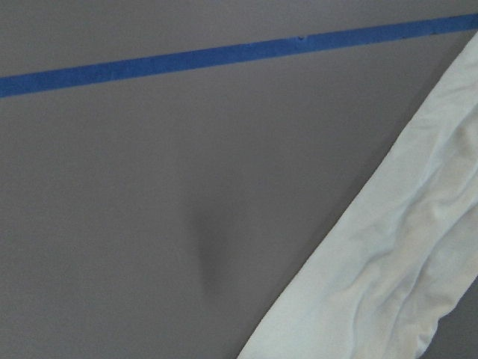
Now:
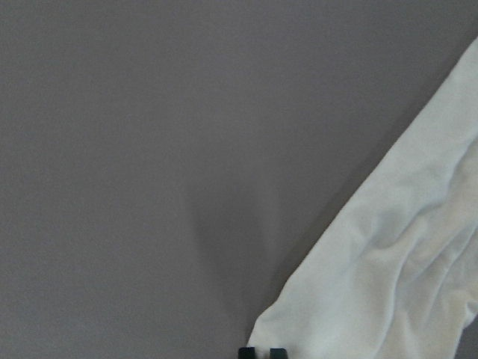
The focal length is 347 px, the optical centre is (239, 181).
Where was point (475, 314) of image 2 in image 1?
[427, 344]
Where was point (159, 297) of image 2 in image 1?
[163, 335]
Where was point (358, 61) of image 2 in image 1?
[313, 144]
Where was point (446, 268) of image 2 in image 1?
[396, 306]
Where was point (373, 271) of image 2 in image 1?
[335, 309]
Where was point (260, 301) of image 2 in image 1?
[244, 337]
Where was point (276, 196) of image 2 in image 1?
[254, 251]
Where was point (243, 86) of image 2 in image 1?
[225, 168]
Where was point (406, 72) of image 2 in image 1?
[353, 150]
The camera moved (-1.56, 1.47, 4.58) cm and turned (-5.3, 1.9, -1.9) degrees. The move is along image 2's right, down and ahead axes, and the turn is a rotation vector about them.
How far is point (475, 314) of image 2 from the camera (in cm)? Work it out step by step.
Match in image 1: (427, 344)
Lens distortion: small
Corrected for the turn = (427, 344) rotated by (5.3, -1.9, 1.9) degrees = (401, 310)
Parallax in x = 401 - 475 = -74 px
Pixels from centre = 401 - 239 = 162 px
Depth = (focal length × move right - pixels from centre × move ahead) / parallax = (347 × (-1.56) - 162 × 4.58) / (-74) = (-541.32 - 741.96) / (-74) = -1283.28 / (-74) = 17.3 cm
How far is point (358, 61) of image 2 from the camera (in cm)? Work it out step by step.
Match in image 1: (313, 144)
Lens distortion: small
Corrected for the turn = (313, 144) rotated by (5.3, -1.9, 1.9) degrees = (304, 114)
Parallax in x = 304 - 358 = -54 px
Pixels from centre = 304 - 239 = 65 px
Depth = (focal length × move right - pixels from centre × move ahead) / parallax = (347 × (-1.56) - 65 × 4.58) / (-54) = (-541.32 - 297.7) / (-54) = -839.02 / (-54) = 15.5 cm
